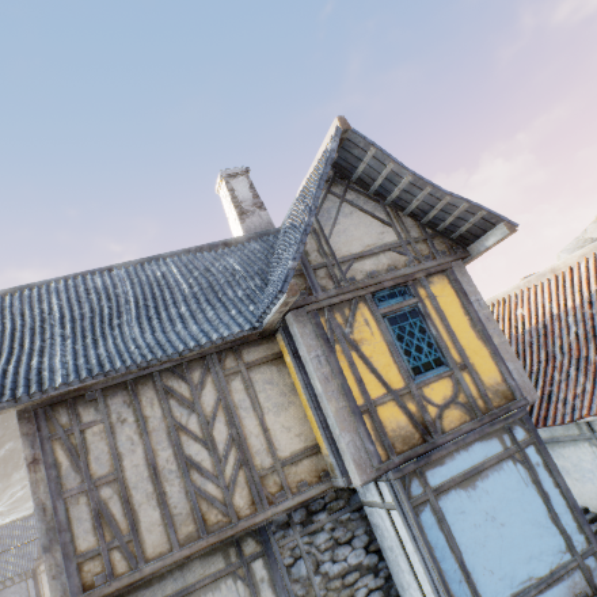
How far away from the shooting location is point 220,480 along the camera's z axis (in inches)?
282

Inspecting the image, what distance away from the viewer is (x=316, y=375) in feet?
24.4

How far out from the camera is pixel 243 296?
9.02 metres

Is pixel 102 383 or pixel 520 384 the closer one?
pixel 102 383

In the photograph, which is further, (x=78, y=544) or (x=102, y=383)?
(x=102, y=383)

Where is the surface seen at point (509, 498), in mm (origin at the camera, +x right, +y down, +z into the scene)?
(3430, 3287, 7609)

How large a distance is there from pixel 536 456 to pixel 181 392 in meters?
6.30

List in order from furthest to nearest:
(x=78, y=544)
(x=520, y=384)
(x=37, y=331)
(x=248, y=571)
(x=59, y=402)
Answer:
(x=520, y=384)
(x=37, y=331)
(x=248, y=571)
(x=59, y=402)
(x=78, y=544)

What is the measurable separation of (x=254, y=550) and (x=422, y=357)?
446 centimetres

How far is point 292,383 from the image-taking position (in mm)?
8184

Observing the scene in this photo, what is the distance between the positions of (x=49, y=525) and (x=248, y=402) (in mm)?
3537

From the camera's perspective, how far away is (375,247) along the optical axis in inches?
346

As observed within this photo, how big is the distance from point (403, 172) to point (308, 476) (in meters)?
5.87

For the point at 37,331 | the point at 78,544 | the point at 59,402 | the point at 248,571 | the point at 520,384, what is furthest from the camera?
the point at 520,384

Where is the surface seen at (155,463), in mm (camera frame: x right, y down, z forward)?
(-2336, 2662, 6924)

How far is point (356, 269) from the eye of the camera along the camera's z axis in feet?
27.7

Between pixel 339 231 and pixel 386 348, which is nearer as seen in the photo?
pixel 386 348

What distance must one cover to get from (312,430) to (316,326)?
1.92 m

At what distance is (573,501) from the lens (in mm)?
7916

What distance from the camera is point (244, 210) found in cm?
1194

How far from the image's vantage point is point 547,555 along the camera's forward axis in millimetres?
7444

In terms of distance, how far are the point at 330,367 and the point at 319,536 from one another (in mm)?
3077

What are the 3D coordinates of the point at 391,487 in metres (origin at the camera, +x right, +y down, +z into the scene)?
(1.44, 3.00, 7.15)
